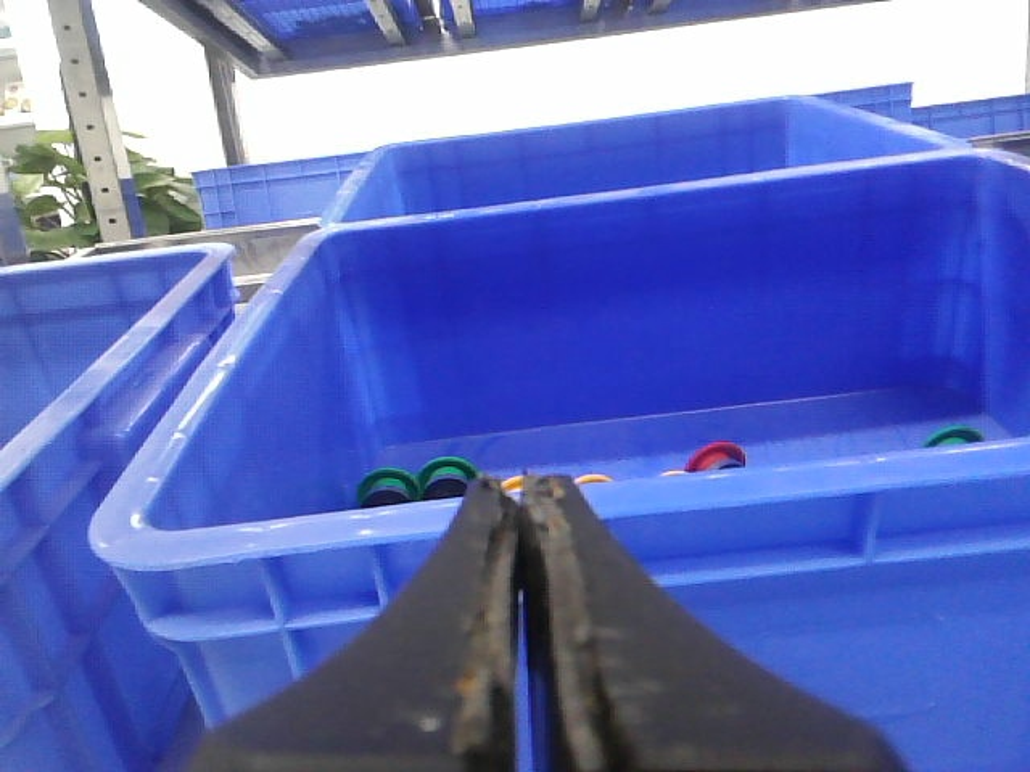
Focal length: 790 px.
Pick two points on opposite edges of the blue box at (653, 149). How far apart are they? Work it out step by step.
Physical span ≈ 43.5 cm
Edges: (342, 188), (892, 120)
Span in pixels = √((892 − 342)² + (188 − 120)²) = 554 px
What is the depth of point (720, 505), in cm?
20.5
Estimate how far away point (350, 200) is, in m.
0.60
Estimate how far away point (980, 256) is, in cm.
48.9
